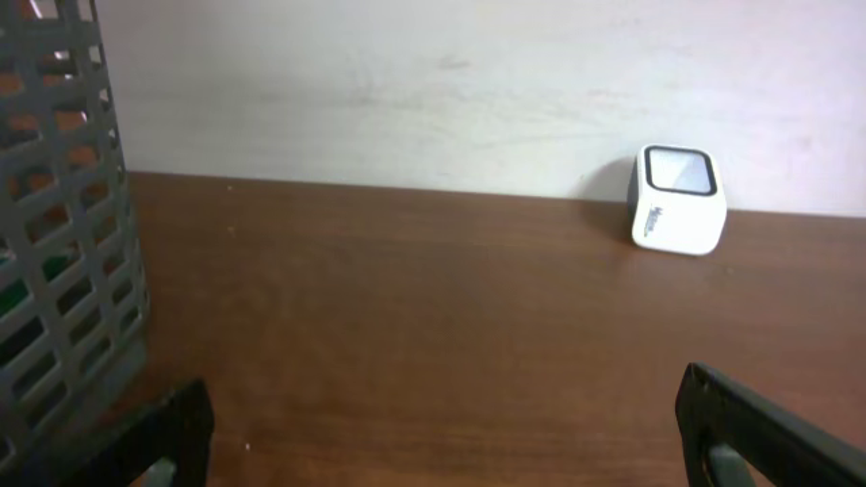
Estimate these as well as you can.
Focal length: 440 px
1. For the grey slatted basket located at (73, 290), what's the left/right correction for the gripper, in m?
Approximately 0.202 meters left.
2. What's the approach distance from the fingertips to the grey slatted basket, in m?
0.137 meters.
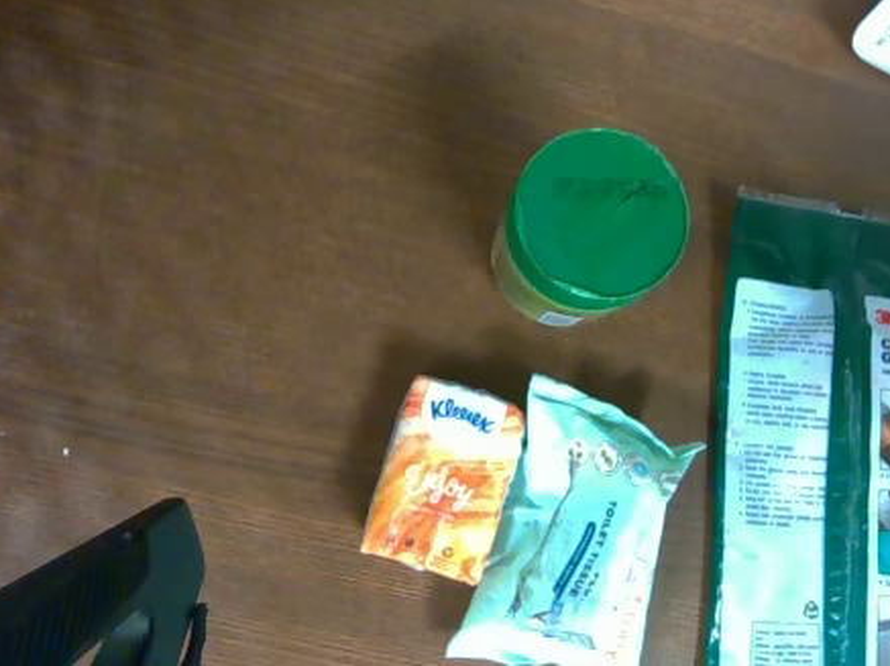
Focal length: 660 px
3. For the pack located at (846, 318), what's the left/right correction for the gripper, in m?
Approximately 0.157 meters right.
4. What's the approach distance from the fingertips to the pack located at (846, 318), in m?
0.226 meters.
